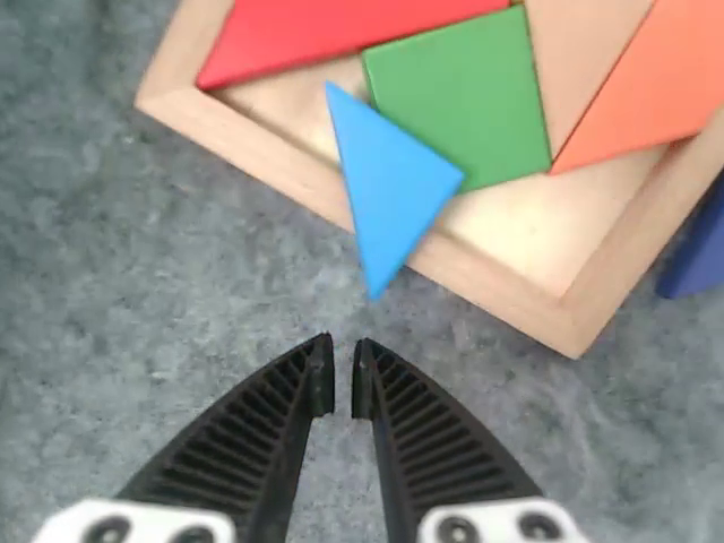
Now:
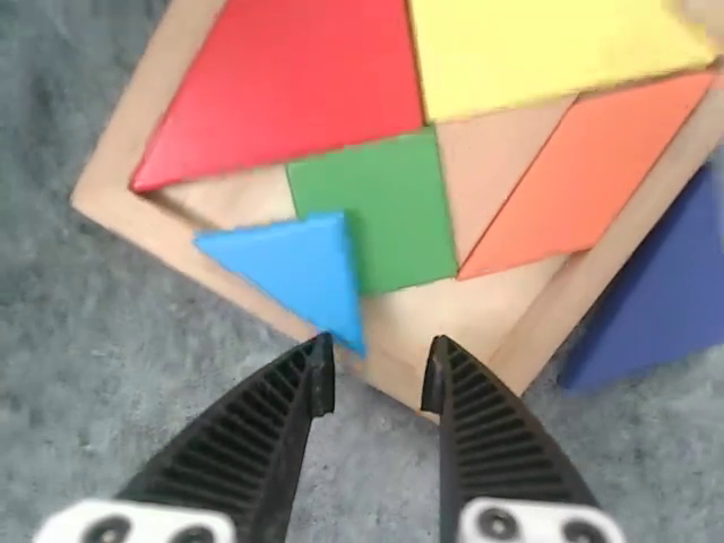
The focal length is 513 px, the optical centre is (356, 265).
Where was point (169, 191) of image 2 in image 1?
[238, 91]
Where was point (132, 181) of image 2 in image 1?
[199, 77]
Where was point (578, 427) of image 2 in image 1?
[676, 344]
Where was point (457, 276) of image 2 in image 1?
[550, 170]
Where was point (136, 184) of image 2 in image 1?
[203, 81]
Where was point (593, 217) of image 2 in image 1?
[700, 98]
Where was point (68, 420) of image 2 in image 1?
[135, 347]
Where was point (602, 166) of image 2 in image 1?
[709, 40]
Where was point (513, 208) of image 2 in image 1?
[612, 90]
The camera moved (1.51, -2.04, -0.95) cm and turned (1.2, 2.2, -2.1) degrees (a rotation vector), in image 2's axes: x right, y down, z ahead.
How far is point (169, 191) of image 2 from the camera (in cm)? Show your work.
Match in image 1: (238, 91)
Lens distortion: small
Without the rotation = (238, 91) rotated by (-1.2, -2.2, 2.1) degrees = (224, 97)
Parallax in y = 97 − 191 = -94 px
Pixels from centre = 97 − 265 = -168 px
Depth = (focal length × move down − pixels from centre × move ahead) / parallax = (513 × (-2.04) − (-168) × (-0.95)) / (-94) = (-1046.52 − 159.6) / (-94) = -1206.12 / (-94) = 12.8 cm
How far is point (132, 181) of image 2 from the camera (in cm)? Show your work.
Match in image 1: (199, 77)
Lens distortion: small
Without the rotation = (199, 77) rotated by (-1.2, -2.2, 2.1) degrees = (185, 81)
Parallax in y = 81 − 181 = -100 px
Pixels from centre = 81 − 265 = -184 px
Depth = (focal length × move down − pixels from centre × move ahead) / parallax = (513 × (-2.04) − (-184) × (-0.95)) / (-100) = (-1046.52 − 174.8) / (-100) = -1221.32 / (-100) = 12.2 cm
